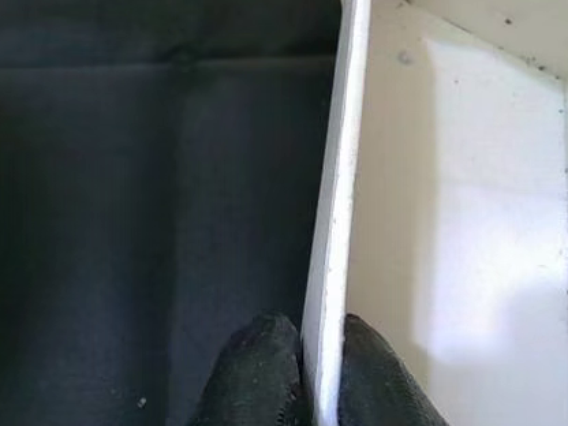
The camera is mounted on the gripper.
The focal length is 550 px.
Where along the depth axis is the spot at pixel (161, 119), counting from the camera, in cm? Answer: approx. 16.6 cm
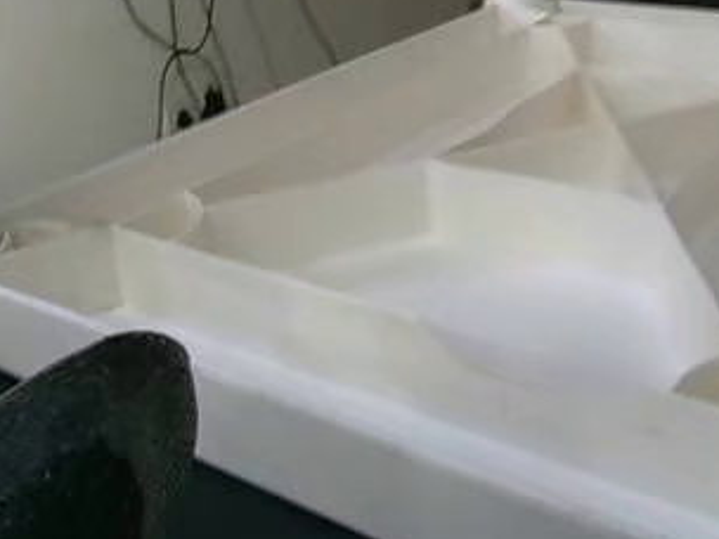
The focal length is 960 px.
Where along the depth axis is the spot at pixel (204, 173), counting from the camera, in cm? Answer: approx. 41.6 cm
